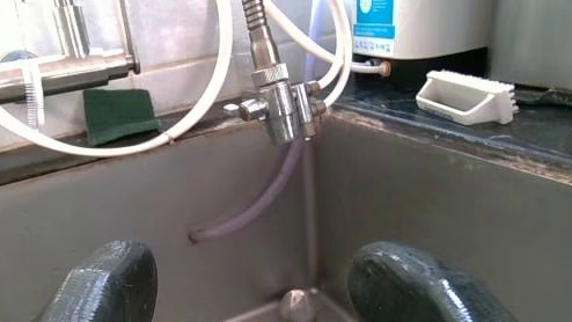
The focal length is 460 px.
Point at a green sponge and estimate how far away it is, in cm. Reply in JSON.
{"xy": [116, 114], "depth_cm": 42.3}
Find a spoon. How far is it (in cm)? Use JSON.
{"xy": [297, 305], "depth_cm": 49.2}
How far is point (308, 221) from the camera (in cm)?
49.4
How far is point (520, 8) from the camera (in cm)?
33.8
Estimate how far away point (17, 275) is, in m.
0.394
